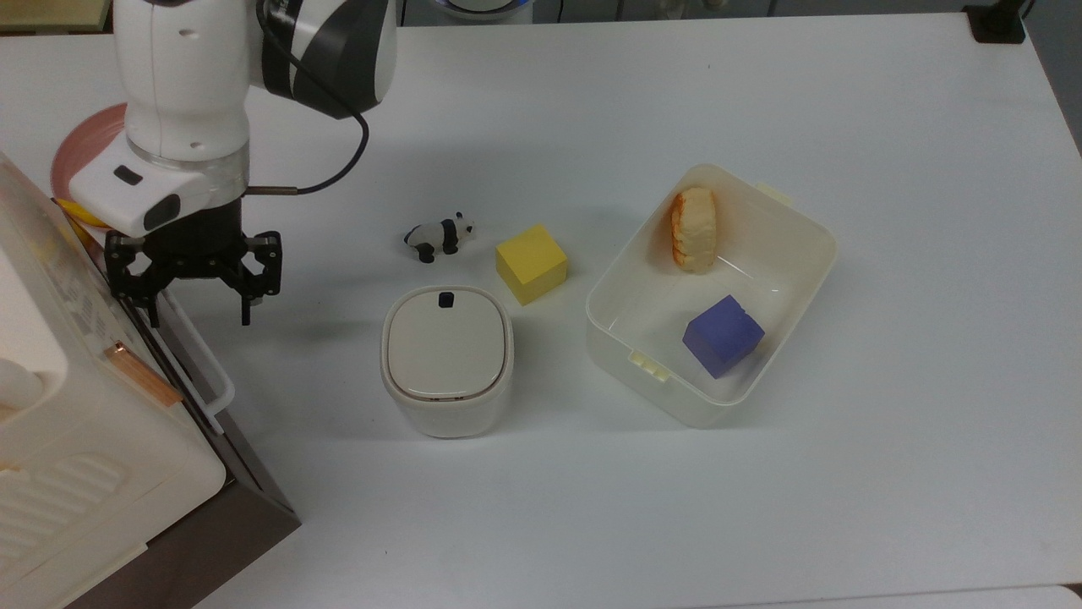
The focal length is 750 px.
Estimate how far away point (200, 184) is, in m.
0.56
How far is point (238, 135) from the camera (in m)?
0.57
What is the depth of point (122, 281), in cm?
65.2
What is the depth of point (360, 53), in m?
0.57
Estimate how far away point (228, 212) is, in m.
0.61
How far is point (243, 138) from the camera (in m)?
0.57
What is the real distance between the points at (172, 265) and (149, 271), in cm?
4.8
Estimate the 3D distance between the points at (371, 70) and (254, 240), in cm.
20.1
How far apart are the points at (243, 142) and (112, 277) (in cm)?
18.7
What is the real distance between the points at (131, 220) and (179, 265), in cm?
12.3
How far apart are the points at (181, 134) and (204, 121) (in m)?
0.02
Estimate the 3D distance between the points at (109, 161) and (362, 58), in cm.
19.8
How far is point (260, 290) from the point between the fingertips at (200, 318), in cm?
7.0
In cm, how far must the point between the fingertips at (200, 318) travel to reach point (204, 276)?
7.1
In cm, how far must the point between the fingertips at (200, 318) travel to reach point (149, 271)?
7.1
